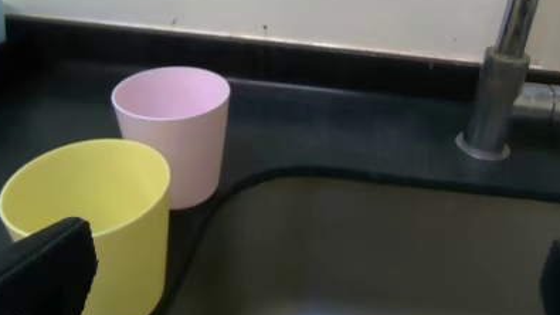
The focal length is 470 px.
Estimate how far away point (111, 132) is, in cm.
40.5
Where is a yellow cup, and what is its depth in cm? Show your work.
Location: (98, 180)
Opposite edges: (56, 149), (157, 304)
Size in the image = sqrt((157 - 56)^2 + (304 - 149)^2) = 185 px
Real size ≈ 9.8 cm
Distance from the camera = focal length * real size / size in the image = 470 * 9.8 / 185 = 24.9 cm
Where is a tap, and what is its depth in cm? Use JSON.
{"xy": [508, 98], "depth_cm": 37.9}
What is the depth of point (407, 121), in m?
0.448
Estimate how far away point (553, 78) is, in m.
0.460
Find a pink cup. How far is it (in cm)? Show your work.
Location: (170, 100)
Opposite edges: (170, 67), (170, 207)
Size in the image = 207 - 67 = 140 px
Real size ≈ 9.9 cm
Distance from the camera = focal length * real size / size in the image = 470 * 9.9 / 140 = 33.2 cm
